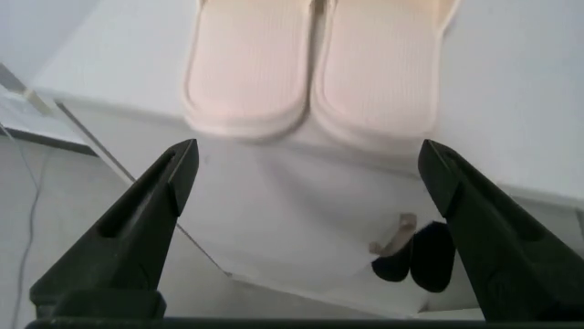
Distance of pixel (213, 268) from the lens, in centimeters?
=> 80.2 cm.
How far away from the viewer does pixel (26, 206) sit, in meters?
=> 0.864 m.
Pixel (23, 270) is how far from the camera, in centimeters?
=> 79.3 cm.
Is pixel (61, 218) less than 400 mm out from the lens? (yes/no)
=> No.
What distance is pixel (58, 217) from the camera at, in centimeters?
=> 85.2 cm.
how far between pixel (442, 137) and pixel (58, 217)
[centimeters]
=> 102.8 cm.
